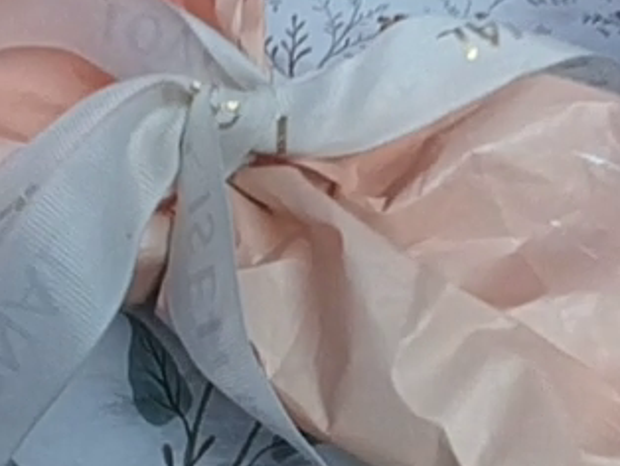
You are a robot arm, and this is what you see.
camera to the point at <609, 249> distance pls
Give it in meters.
0.134m
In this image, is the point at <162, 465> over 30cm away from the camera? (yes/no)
No
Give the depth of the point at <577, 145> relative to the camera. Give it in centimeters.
14.3cm
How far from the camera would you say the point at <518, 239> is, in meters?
0.136m
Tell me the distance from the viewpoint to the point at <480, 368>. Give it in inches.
4.6in
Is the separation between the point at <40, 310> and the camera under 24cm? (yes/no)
Yes
